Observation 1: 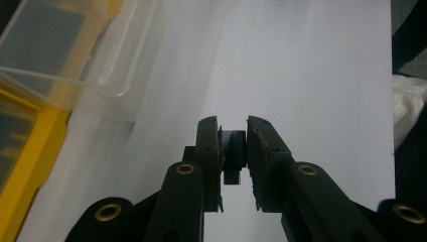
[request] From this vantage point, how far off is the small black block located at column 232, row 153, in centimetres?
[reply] 9.3
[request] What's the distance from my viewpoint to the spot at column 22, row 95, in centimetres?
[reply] 17.3
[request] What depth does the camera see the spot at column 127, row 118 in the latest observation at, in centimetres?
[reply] 22.2
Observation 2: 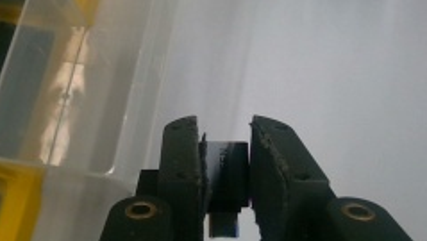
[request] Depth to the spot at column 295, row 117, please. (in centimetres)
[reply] 28.5
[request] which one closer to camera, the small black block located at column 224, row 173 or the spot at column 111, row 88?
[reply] small black block located at column 224, row 173
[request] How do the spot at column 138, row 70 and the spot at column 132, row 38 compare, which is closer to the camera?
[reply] spot at column 138, row 70
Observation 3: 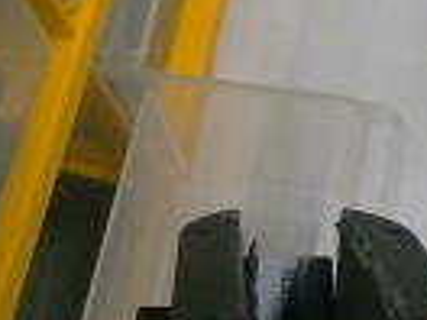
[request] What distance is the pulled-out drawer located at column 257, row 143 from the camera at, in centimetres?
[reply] 23.1
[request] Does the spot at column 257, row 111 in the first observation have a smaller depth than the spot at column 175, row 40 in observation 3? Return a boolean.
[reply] true
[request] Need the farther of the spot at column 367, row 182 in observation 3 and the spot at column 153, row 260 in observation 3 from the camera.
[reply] spot at column 153, row 260 in observation 3
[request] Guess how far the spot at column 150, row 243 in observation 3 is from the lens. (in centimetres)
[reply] 22.3
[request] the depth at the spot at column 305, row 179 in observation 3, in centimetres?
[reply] 22.8
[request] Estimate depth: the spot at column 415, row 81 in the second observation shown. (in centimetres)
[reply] 29.0
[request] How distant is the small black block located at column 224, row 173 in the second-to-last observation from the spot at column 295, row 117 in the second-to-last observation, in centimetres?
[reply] 19.9
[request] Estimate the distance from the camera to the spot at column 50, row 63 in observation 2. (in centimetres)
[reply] 25.2
